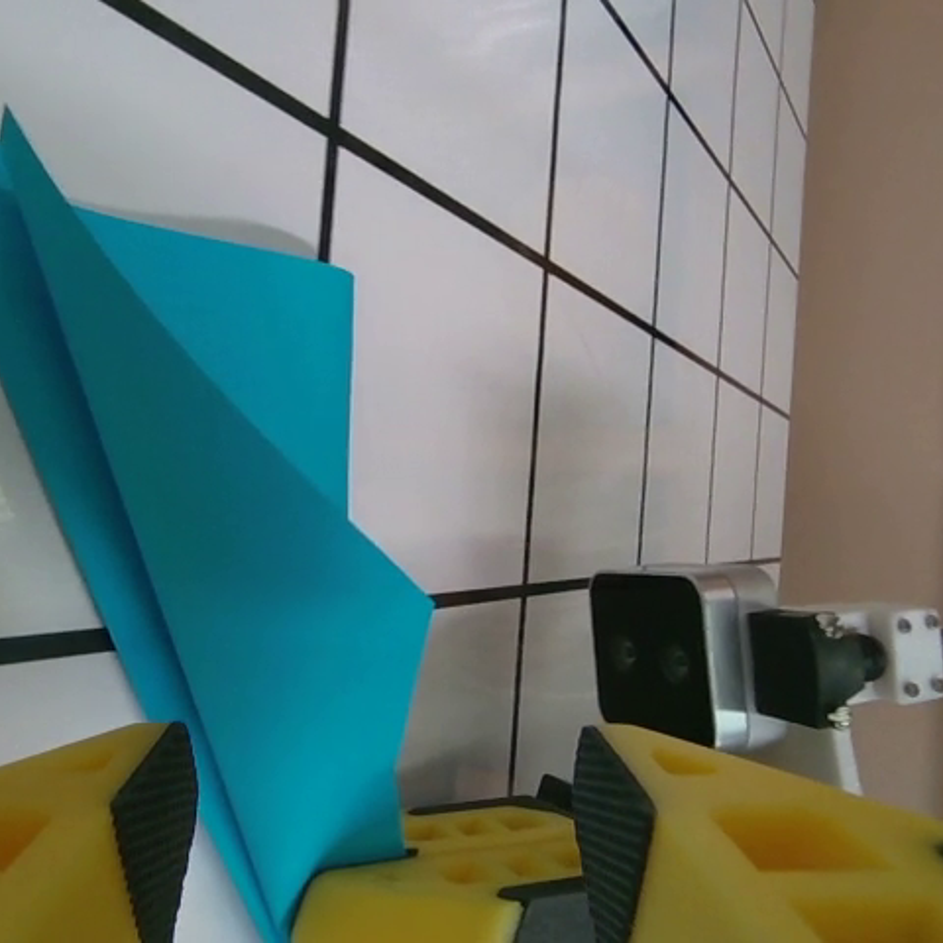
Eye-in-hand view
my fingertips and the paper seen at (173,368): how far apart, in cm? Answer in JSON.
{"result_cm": 6.1}

